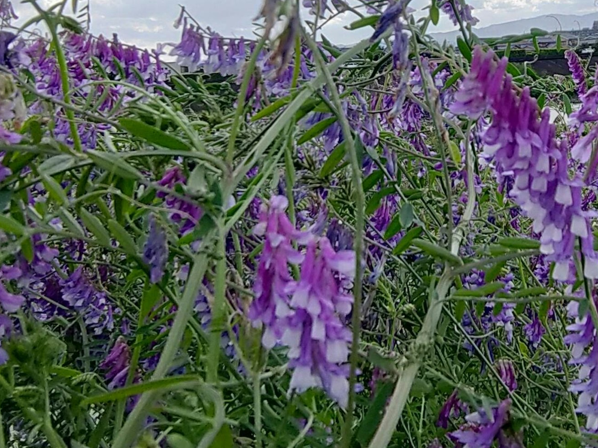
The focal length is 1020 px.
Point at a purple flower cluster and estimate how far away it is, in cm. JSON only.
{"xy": [559, 235], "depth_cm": 34.7}
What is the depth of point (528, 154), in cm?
35.3
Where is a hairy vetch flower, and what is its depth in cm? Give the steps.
Location: (304, 301)
Edges: (277, 196), (345, 408)
Size in the image = sqrt((345 - 277)^2 + (408 - 196)^2) = 223 px
Actual size: about 6.4 cm
Distance = focal length * actual size / size in the image = 1020 * 6.4 / 223 = 29.3 cm
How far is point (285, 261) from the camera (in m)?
0.309
